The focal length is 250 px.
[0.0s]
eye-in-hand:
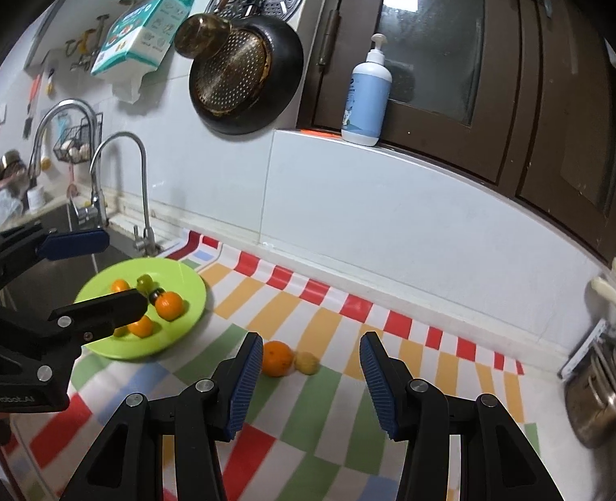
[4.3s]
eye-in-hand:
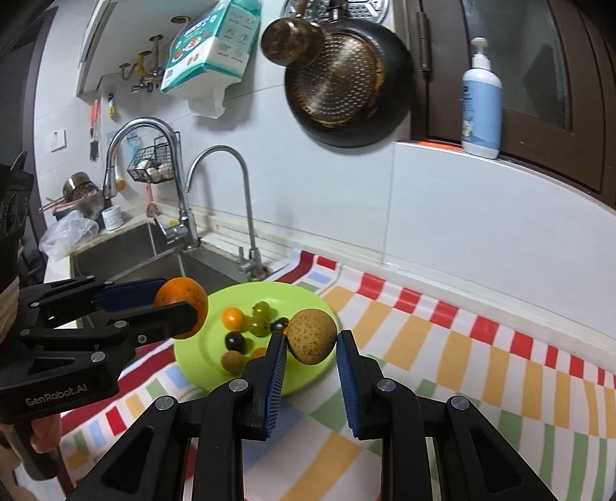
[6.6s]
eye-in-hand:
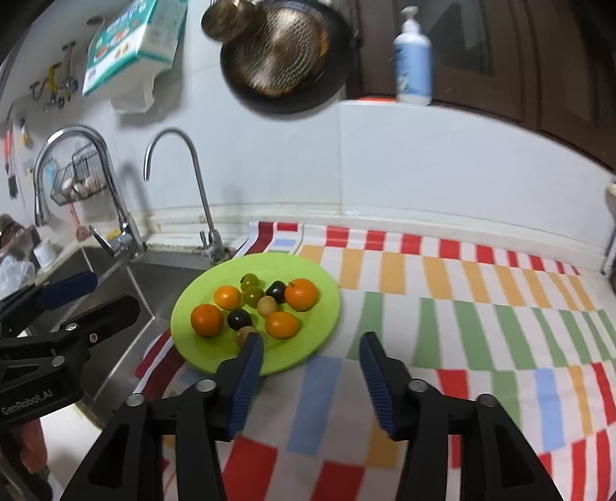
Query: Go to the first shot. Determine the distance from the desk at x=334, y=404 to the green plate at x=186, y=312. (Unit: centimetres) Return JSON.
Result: {"estimate_cm": 22.2}
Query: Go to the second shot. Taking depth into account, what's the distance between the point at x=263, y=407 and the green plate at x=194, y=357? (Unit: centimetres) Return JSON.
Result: {"estimate_cm": 25.0}
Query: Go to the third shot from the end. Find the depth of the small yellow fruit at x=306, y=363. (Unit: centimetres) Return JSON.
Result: {"estimate_cm": 26.4}
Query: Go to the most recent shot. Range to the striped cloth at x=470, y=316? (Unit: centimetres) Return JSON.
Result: {"estimate_cm": 26.8}
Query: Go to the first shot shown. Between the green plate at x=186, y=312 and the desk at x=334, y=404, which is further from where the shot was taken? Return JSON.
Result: {"estimate": "green plate"}
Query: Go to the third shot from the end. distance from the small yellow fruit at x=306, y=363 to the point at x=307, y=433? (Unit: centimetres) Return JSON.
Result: {"estimate_cm": 8.3}
